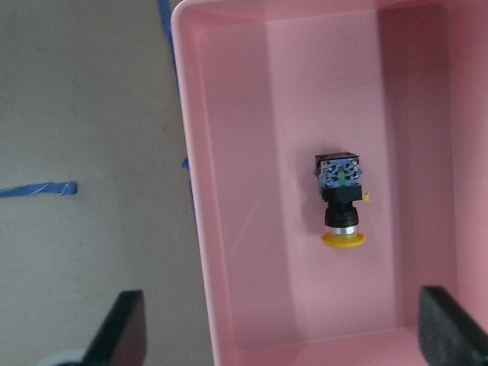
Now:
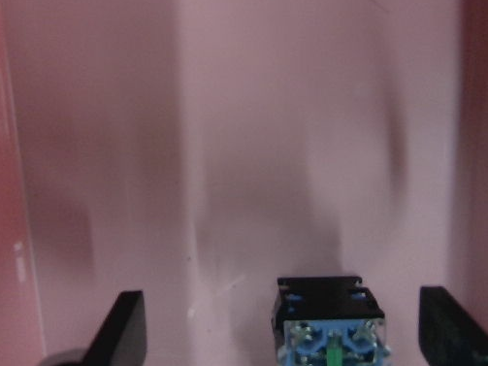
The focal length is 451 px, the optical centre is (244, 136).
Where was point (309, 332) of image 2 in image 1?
[330, 166]
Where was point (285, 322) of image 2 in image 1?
[321, 163]
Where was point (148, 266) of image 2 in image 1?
[260, 154]
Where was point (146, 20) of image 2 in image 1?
[255, 53]
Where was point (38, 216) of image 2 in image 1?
[214, 136]
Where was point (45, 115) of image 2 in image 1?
[217, 93]
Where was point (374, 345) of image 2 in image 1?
[356, 169]
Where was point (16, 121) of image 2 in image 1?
[206, 97]
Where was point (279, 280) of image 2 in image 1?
[316, 156]
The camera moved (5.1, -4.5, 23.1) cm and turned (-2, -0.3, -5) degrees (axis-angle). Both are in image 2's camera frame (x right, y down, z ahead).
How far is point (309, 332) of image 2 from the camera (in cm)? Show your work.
In image 1: (330, 166)
Lens distortion: small
With the camera's turn undone = (330, 166) rotated by (2, 0.3, 5) degrees = (330, 158)
Shift in y = 158 − 332 = -174 px
Pixels from centre = 158 − 136 = 22 px
Depth = (focal length × move down − pixels from centre × move ahead) ÷ shift = (451 × (-4.5) − 22 × 23.1) ÷ (-174) = (-2029.5 − 508.2) ÷ (-174) = -2537.7 ÷ (-174) = 14.6 cm
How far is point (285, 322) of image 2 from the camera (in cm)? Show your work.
In image 1: (321, 163)
Lens distortion: small
With the camera's turn undone = (321, 163) rotated by (2, 0.3, 5) degrees = (321, 154)
Shift in y = 154 − 322 = -168 px
Pixels from centre = 154 − 136 = 18 px
Depth = (focal length × move down − pixels from centre × move ahead) ÷ shift = (451 × (-4.5) − 18 × 23.1) ÷ (-168) = (-2029.5 − 415.8) ÷ (-168) = -2445.3 ÷ (-168) = 14.6 cm
